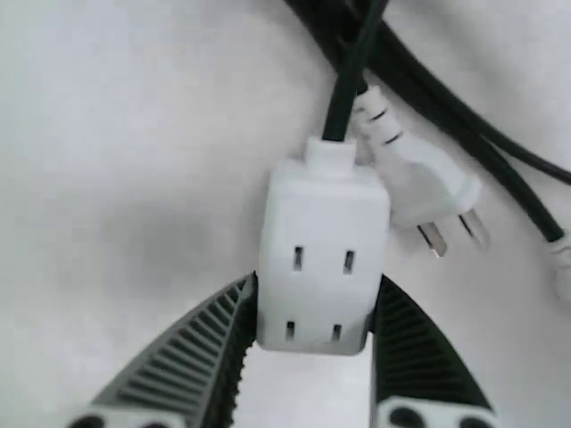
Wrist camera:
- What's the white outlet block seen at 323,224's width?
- Best guess: 1.2 inches.
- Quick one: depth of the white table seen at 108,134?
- Close to 4.3 inches.
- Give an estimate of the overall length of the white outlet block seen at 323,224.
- 2.3 inches, roughly.
